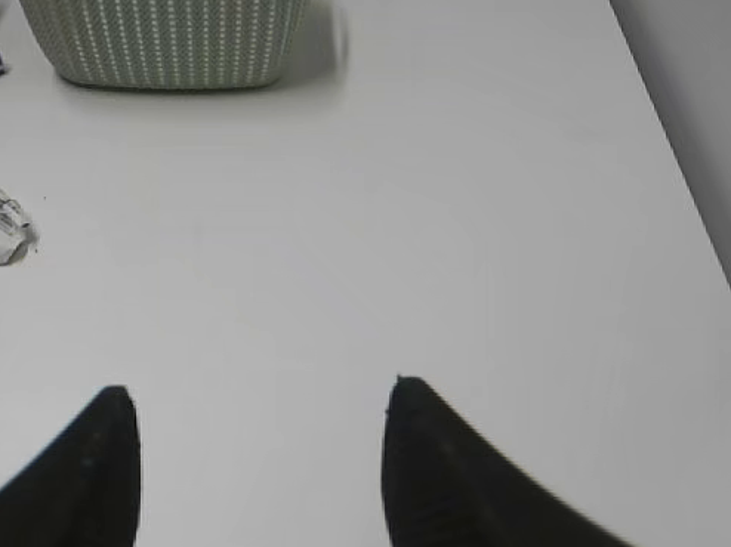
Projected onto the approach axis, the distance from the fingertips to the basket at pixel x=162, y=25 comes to 16 inches.
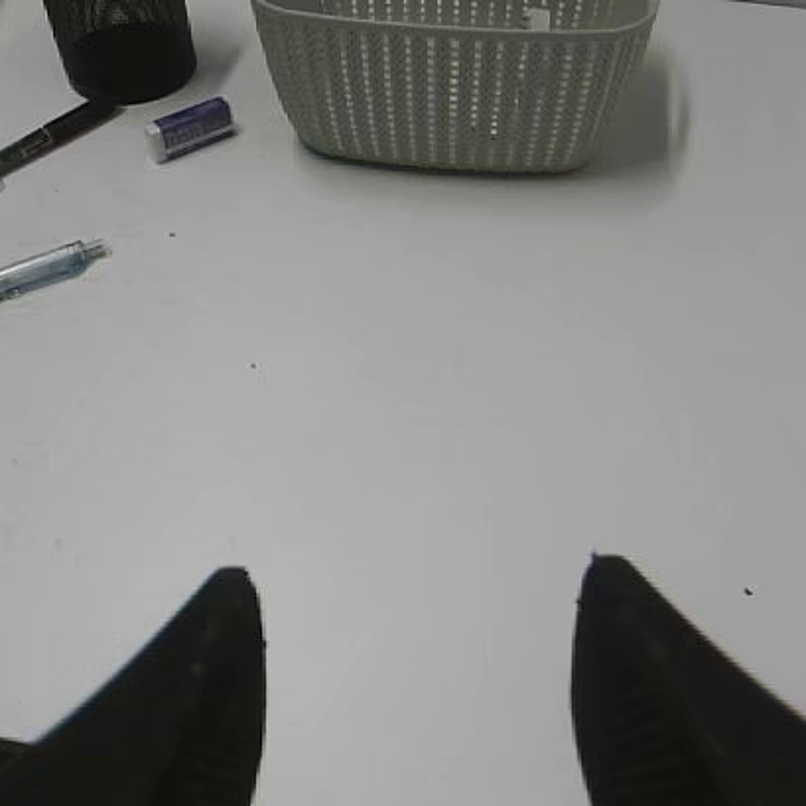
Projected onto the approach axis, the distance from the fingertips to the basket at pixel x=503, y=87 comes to 16 inches.
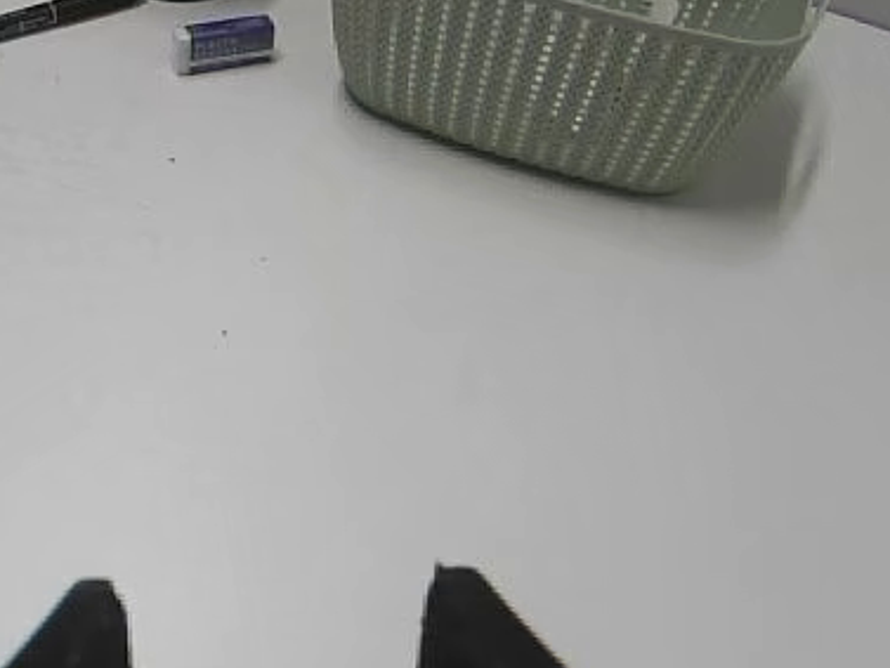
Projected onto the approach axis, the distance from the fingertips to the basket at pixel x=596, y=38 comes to 15 inches.
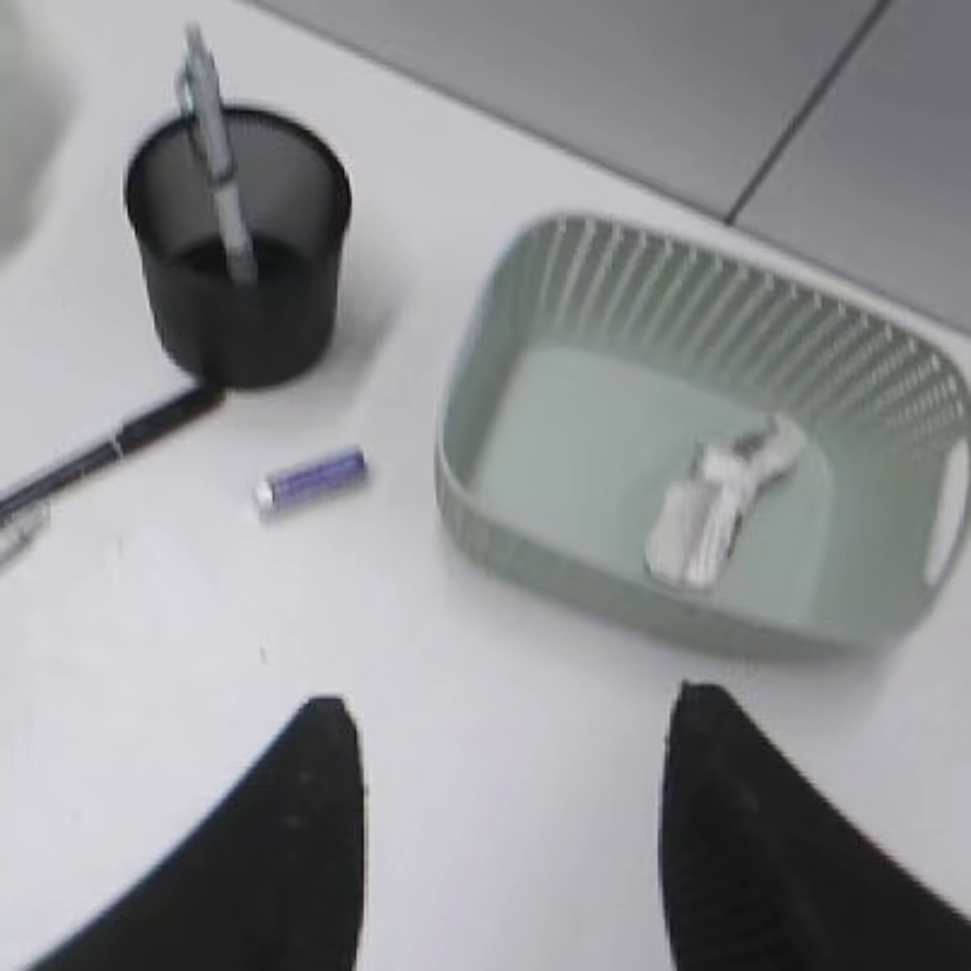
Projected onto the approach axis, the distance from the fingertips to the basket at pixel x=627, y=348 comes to 17 inches.
